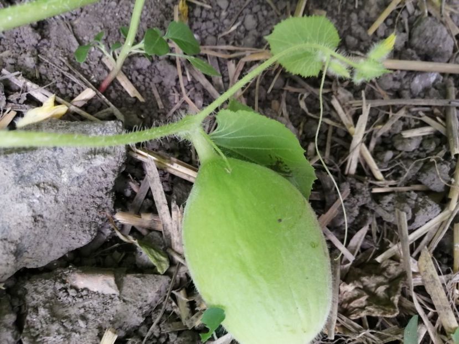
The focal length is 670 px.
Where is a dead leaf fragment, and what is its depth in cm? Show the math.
Pixel: (372, 290)
Edge pixels: (340, 309), (403, 271)
Span in pixels = √((403 − 340)² + (309 − 271)²) = 74 px
Physical span ≈ 3.8 cm
Distance = focal length × physical span / span in pixels = 670 × 3.8 / 74 = 34.4 cm
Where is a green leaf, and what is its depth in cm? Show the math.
Pixel: (263, 145)
Edge pixels: (217, 116), (314, 177)
Span in pixels = √((314 − 217)² + (177 − 116)²) = 115 px
Physical span ≈ 5.4 cm
Distance = focal length × physical span / span in pixels = 670 × 5.4 / 115 = 31.5 cm
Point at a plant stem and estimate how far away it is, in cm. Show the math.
Pixel: (202, 145)
Edge pixels: (194, 131), (211, 159)
Span in pixels = √((211 − 194)² + (159 − 131)²) = 33 px
Physical span ≈ 1.5 cm
Distance = focal length × physical span / span in pixels = 670 × 1.5 / 33 = 30.5 cm
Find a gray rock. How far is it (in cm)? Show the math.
Pixel: (432, 40)
Edge pixels: (417, 23), (448, 59)
Span in pixels = √((448 − 417)² + (59 − 23)²) = 48 px
Physical span ≈ 2.6 cm
Distance = focal length × physical span / span in pixels = 670 × 2.6 / 48 = 36.3 cm
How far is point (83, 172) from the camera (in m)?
0.307
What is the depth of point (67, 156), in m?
0.305
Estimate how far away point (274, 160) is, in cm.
32.3
